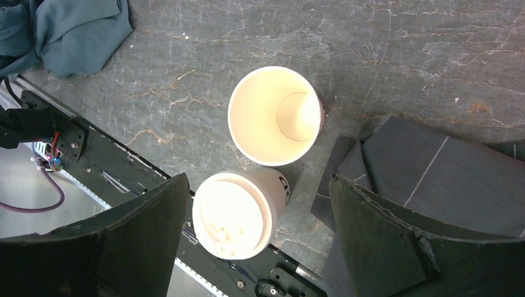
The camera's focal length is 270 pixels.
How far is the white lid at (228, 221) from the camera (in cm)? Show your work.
True size ~ 7.9 cm
Endpoints: (228, 181), (228, 258)
Size in pixels = 258 - 181 = 77 px
Distance from the camera = focal length * true size / size in pixels = 270 * 7.9 / 77 = 27.7 cm
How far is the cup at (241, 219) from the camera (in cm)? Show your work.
True size ~ 8.4 cm
Endpoints: (238, 173), (245, 258)
Size in pixels = sqrt((245 - 238)**2 + (258 - 173)**2) = 85 px
Distance from the camera = focal length * true size / size in pixels = 270 * 8.4 / 85 = 26.7 cm
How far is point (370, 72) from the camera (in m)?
0.30
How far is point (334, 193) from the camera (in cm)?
14.1
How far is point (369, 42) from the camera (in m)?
0.30
